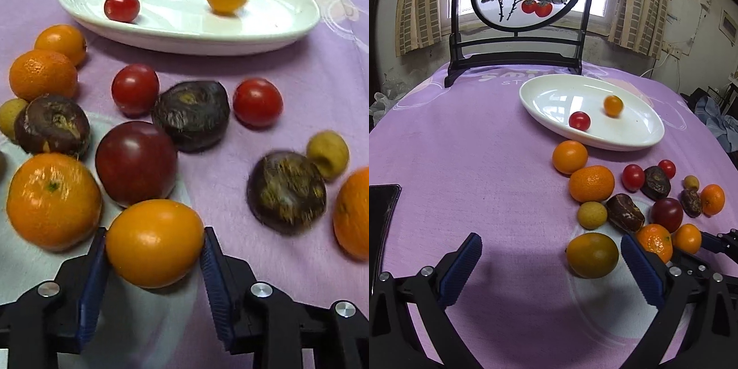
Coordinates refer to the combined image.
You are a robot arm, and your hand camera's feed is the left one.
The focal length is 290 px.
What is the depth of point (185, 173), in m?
0.15
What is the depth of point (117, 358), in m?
0.10
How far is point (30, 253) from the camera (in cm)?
12.5
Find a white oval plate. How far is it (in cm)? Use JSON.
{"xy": [178, 43], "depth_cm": 17.4}
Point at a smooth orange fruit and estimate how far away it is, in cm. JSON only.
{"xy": [155, 242], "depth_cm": 9.8}
